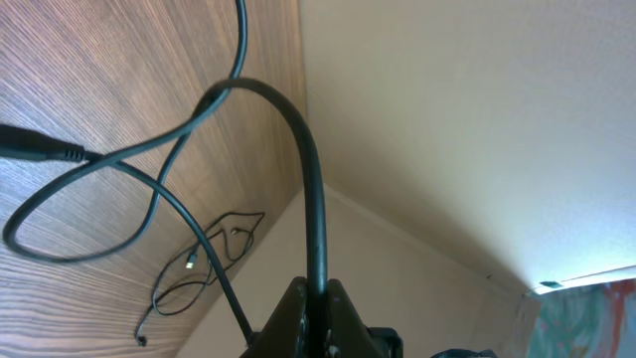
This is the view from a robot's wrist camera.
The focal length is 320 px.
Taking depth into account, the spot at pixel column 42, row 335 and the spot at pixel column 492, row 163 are seventy-four centimetres apart.
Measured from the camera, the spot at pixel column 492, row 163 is fifty-eight centimetres away.
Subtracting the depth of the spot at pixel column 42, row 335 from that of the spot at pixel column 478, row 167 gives nineteen centimetres.
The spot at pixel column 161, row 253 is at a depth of fifty-six centimetres.
